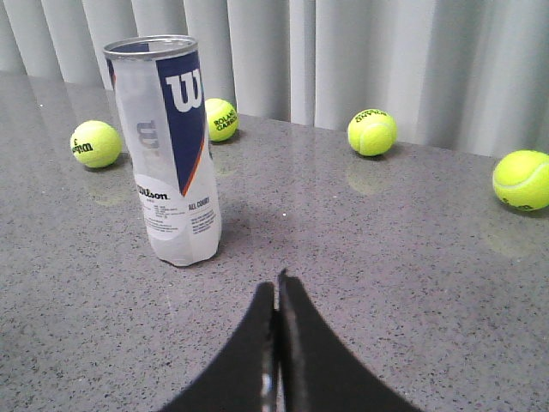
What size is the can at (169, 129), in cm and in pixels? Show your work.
Actual size ~ 21.1 cm
Edges: (147, 36), (201, 260)
Size in pixels = sqrt((201 - 147)**2 + (260 - 36)**2) = 230 px
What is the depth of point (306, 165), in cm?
60.7
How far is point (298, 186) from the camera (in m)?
0.56
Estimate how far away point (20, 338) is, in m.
0.35
